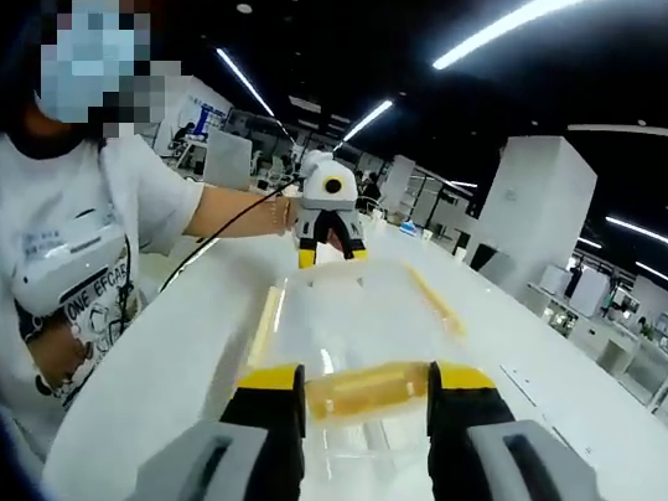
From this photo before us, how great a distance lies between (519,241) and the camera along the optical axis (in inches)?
97.23

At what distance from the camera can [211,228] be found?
1.366 feet

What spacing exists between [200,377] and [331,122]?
580.5 cm

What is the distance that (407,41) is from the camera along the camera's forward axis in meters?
2.159

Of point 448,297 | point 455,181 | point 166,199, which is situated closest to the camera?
point 166,199

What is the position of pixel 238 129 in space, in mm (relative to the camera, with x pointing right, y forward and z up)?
(-2238, 5226, 2712)

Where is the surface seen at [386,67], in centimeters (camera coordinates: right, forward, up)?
(62.3, 289.2, 250.9)

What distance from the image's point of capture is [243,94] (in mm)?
5026

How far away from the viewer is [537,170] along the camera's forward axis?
93.02 inches

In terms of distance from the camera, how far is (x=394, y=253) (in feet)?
3.358

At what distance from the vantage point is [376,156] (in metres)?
5.367

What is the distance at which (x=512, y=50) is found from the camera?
1457 mm

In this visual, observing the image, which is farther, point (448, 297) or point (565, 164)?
point (565, 164)

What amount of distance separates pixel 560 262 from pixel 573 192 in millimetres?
927

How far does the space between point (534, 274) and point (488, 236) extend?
0.835 metres

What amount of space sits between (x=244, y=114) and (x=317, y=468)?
629.5cm

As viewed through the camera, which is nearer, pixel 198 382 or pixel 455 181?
pixel 198 382

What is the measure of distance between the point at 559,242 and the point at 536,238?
0.497 m

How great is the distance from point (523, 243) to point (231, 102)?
6773 mm

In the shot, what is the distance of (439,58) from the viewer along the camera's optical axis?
6.668 feet

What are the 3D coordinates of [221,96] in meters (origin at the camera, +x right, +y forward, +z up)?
(-2.817, 5.050, 3.637)

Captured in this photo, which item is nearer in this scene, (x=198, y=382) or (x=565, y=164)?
(x=198, y=382)

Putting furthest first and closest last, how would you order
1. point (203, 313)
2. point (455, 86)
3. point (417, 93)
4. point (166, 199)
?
point (417, 93), point (455, 86), point (166, 199), point (203, 313)
